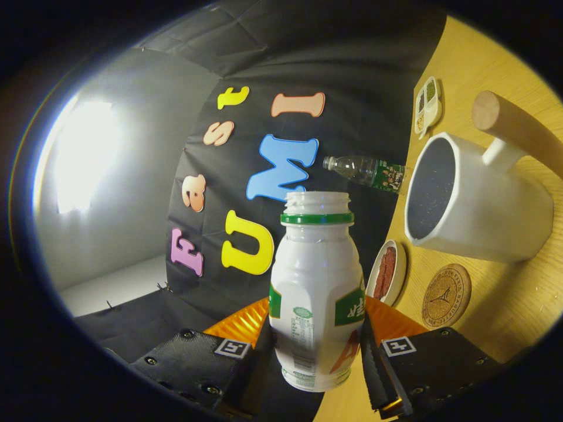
Is the white juice bottle at pixel [316, 281] farther from the camera than the divided white dish at pixel [427, 105], or is it the other way around? -> divided white dish
How long would a straight line from the white cup at pixel [481, 200] to the small white dish at pixel [387, 272] be in meters? -> 0.315
Depth estimate for the white cup at pixel [481, 200], please. [meters] -> 0.063
I'd like the distance from the camera to the spot at pixel [249, 183]. [meters] -> 0.949
dist the white juice bottle at pixel [316, 281] to the spot at pixel [313, 205] in meters? -> 0.041
The round cork coaster at pixel [446, 295] — depth in meters? -> 0.128
